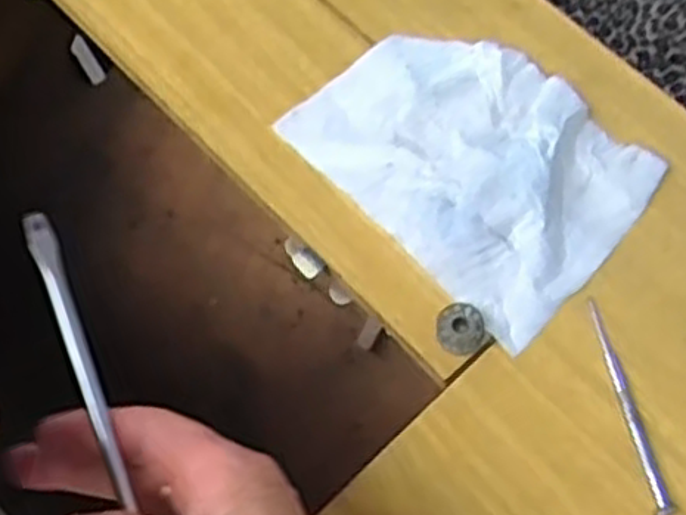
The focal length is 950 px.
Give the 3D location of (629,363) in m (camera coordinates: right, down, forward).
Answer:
(0.124, 0.046, 0.402)

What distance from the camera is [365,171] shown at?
446mm

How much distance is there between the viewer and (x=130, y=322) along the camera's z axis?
64.1 centimetres

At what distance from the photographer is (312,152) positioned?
45.7 centimetres

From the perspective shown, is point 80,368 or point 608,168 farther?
point 608,168

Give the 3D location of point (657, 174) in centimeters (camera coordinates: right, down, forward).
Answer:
(14.4, -3.8, 42.9)

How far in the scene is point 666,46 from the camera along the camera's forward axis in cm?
79.1

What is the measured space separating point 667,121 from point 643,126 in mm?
12

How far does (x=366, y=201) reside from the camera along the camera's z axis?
43.5 cm

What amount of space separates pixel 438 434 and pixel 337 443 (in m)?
0.209

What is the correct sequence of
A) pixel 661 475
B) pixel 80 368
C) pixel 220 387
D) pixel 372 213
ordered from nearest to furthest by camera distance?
1. pixel 80 368
2. pixel 661 475
3. pixel 372 213
4. pixel 220 387

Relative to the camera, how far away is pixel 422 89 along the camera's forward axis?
0.457 meters

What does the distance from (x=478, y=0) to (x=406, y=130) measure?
8.4 centimetres

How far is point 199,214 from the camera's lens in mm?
660

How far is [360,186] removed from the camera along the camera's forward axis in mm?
441

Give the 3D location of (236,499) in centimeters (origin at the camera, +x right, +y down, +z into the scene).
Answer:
(-3.2, 7.4, 28.8)

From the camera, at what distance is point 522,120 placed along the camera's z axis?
0.441 meters

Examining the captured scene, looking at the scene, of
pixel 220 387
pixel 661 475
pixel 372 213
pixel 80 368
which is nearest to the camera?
pixel 80 368

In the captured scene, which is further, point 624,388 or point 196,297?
point 196,297

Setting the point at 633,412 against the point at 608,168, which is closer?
the point at 633,412

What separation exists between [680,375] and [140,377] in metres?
0.366

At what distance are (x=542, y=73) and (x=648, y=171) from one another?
71mm

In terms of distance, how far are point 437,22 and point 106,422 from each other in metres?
0.262
